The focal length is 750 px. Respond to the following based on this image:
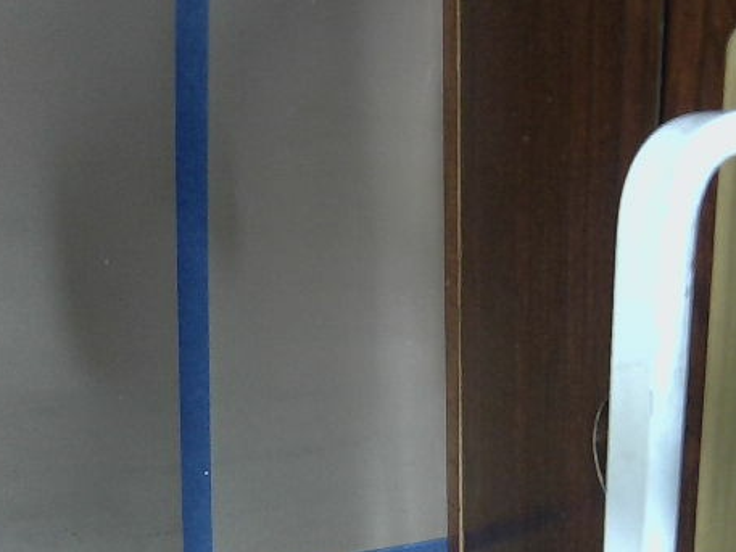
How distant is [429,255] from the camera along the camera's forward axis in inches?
11.14

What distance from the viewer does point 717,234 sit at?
0.14 meters

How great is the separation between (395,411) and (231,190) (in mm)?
103

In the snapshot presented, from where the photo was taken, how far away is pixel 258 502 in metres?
0.27

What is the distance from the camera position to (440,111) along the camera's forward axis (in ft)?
0.91

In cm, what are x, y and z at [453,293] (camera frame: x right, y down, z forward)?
(3.2, 0.7, 27.7)

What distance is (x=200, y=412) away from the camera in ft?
0.85

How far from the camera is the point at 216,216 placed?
0.25 metres

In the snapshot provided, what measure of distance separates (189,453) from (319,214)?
0.09 metres

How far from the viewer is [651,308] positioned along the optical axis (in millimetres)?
126

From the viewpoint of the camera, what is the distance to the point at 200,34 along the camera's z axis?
24.5 cm

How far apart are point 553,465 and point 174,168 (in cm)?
15.2

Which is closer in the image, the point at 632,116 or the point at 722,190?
the point at 722,190

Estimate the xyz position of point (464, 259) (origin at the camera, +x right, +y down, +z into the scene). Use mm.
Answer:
(35, -6, 265)

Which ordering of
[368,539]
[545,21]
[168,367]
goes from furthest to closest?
1. [368,539]
2. [168,367]
3. [545,21]

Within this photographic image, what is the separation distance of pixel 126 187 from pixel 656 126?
160mm

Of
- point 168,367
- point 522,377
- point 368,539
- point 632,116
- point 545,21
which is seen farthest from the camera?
point 368,539

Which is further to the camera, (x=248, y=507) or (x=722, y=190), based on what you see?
(x=248, y=507)

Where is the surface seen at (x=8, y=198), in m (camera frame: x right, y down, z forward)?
(-0.107, -0.023, 0.232)

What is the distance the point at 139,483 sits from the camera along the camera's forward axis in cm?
25.7

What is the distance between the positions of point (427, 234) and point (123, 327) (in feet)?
0.37

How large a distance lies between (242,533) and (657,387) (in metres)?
0.19

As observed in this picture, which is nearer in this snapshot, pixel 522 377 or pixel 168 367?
pixel 522 377
